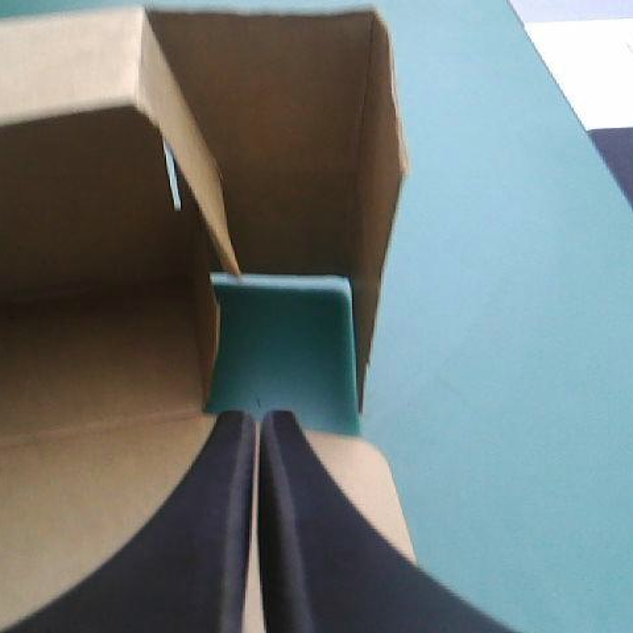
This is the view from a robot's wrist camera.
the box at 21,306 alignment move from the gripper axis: 0.148 metres to the left and 0.088 metres down
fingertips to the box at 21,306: 0.333 metres
